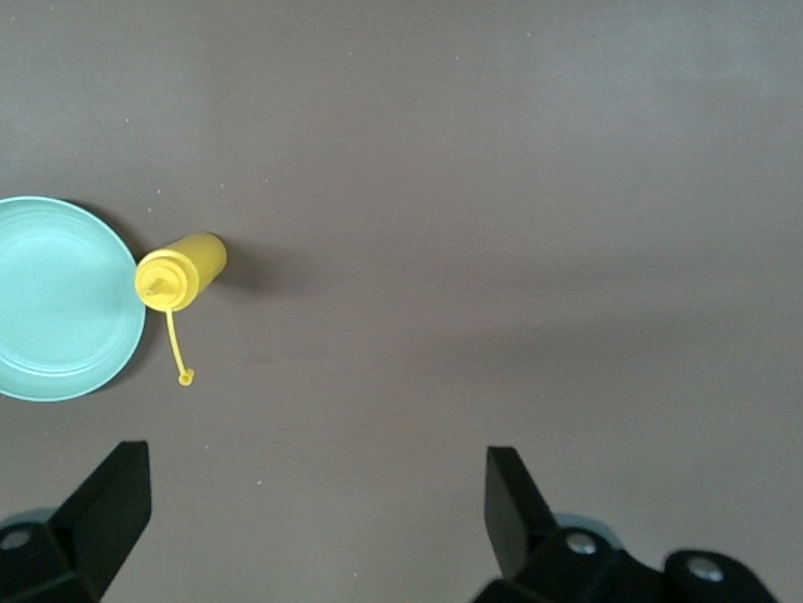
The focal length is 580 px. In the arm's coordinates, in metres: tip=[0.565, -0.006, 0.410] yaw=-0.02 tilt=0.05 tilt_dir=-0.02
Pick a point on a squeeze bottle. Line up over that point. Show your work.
Squeeze bottle: pixel (181, 270)
Spot straight below the gripper: (325, 262)
Offset right in the picture ~ -0.104 m
Offset up in the picture ~ 0.017 m
Picture right, in the arm's axes = (cos(yaw), sin(yaw)) = (cos(-0.02), sin(-0.02)) = (1.000, -0.020)
Picture up, in the arm's axes = (-sin(yaw), cos(yaw)) = (0.020, 1.000)
Move = offset right * picture right + offset up * picture up = -0.104 * (1.000, -0.020) + 0.017 * (0.020, 1.000) = (-0.104, 0.019) m
Target = tip + move = (0.565, -0.006) + (-0.104, 0.019) = (0.461, 0.013) m
Length of the move = sqrt((-0.104)**2 + 0.019**2) = 0.106 m
Already lined up (within 0.02 m)? 0.106 >= 0.02, so no
